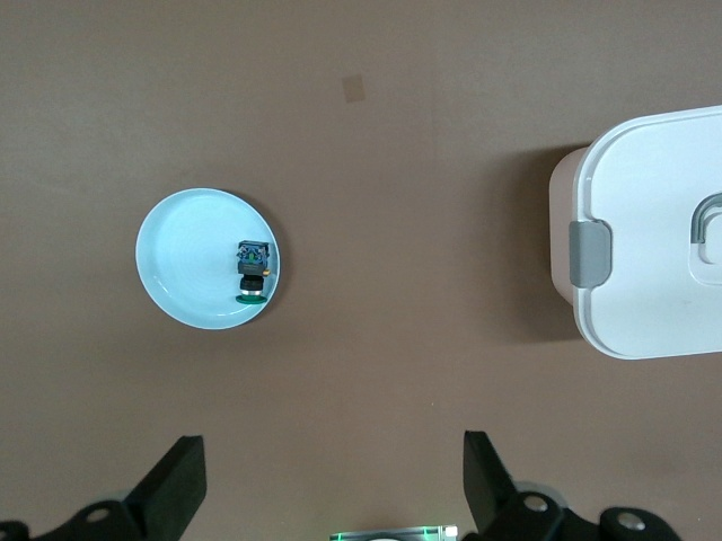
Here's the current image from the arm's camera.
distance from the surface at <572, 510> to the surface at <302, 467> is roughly 414 mm
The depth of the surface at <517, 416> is 623 mm.
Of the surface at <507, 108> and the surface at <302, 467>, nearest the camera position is the surface at <507, 108>.
